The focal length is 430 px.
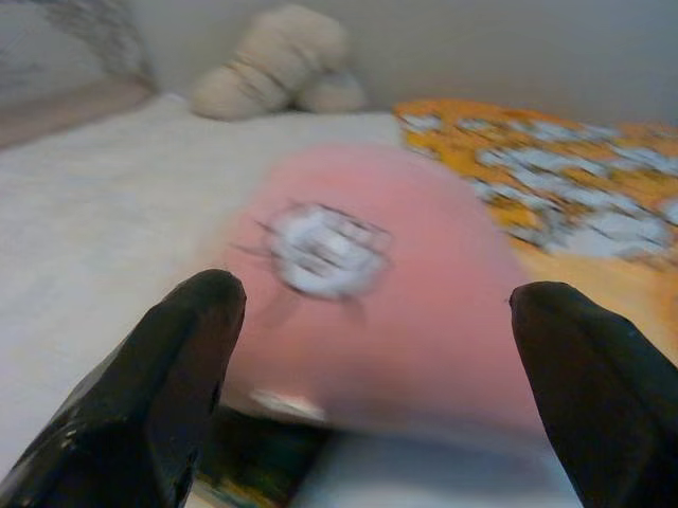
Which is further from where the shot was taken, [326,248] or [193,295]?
[326,248]

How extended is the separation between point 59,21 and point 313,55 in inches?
23.54

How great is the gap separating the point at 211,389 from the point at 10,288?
0.468 metres

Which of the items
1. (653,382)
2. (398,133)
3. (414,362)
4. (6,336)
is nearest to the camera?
(653,382)

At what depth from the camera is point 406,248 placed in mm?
273

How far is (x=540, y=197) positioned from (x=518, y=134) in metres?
0.403

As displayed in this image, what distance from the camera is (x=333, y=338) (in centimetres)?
23.0

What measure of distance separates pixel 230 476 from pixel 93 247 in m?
0.365

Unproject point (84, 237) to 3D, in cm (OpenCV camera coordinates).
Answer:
(-32.4, -2.4, 53.0)

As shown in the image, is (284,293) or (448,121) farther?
(448,121)

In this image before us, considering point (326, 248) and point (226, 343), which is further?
point (326, 248)

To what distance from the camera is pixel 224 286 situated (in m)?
0.096

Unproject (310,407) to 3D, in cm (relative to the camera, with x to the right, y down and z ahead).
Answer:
(-1.8, 8.0, 22.8)

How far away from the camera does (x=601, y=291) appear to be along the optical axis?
0.398 m

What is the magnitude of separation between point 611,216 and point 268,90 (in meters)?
0.859

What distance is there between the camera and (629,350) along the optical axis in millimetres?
69

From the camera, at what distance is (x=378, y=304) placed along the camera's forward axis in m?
0.241

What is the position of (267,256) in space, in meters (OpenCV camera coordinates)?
(-0.047, 0.000, 0.260)

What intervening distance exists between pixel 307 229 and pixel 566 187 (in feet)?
1.962

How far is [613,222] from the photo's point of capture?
1.962 ft

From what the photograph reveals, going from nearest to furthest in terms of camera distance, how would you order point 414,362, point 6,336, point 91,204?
point 414,362, point 6,336, point 91,204

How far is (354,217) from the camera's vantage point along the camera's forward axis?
11.46 inches

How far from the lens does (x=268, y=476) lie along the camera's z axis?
26.8 cm
